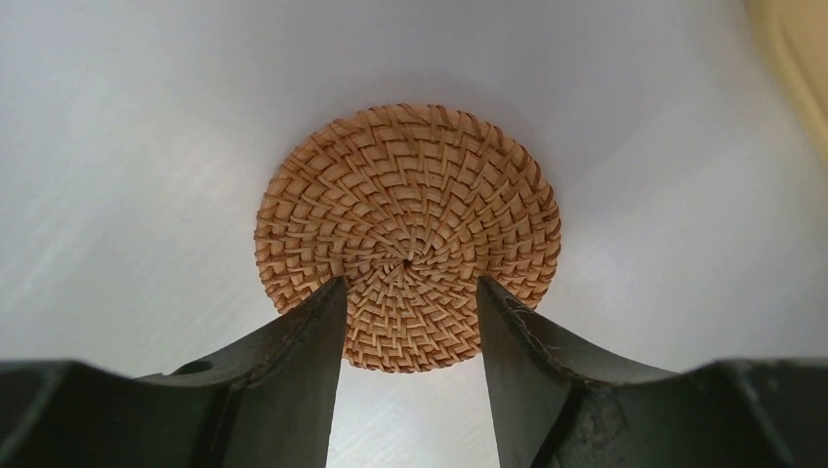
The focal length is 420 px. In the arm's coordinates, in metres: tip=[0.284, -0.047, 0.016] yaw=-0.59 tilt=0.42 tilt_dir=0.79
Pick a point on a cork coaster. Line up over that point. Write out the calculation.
Cork coaster: at (409, 207)
Where the gripper would land: (411, 282)
Gap right in the image ≈ 0.000 m
Gap up in the image ≈ 0.029 m
Image right, in the arm's axes = (cos(yaw), sin(yaw)) = (cos(-0.59), sin(-0.59)) = (0.831, -0.556)
Image up, in the arm's axes = (-sin(yaw), cos(yaw)) = (0.556, 0.831)
Move = gap right × image right + gap up × image up = 0.000 × (0.831, -0.556) + 0.029 × (0.556, 0.831) = (0.016, 0.024) m
Goal = tip + move = (0.284, -0.047) + (0.016, 0.024) = (0.300, -0.023) m
Length of the move = √(0.016² + 0.024²) = 0.029 m
Lined up already (within 0.02 m)? 0.029 ≥ 0.02, so no
